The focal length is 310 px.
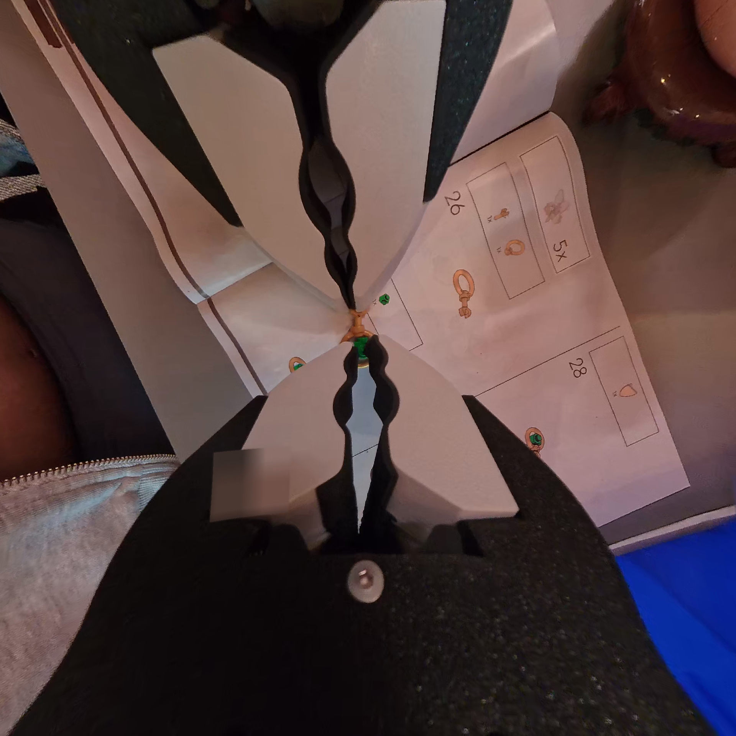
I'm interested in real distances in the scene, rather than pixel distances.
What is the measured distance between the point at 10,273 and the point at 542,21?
0.296 meters

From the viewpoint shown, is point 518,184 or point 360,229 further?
point 518,184

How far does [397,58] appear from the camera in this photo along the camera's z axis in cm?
6.8

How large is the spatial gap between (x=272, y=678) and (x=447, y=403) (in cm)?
6.9

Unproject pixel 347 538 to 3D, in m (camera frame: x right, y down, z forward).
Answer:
(-0.011, 0.089, 0.162)

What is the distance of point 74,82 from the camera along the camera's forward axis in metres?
0.129

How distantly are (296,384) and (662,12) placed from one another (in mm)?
174

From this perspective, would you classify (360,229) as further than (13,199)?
No

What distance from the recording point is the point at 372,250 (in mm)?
106

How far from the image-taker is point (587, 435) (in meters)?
0.157

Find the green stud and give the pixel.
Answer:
(360,343)

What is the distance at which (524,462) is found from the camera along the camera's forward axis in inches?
2.92

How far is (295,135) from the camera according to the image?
0.257 feet

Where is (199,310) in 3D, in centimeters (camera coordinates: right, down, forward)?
(-8.0, -2.7, 14.7)

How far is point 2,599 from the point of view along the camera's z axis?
134 millimetres

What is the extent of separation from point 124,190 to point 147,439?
0.148 metres

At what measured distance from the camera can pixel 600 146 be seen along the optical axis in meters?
0.134

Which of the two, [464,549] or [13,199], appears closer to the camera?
[464,549]

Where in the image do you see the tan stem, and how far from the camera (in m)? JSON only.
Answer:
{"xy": [357, 320], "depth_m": 0.144}
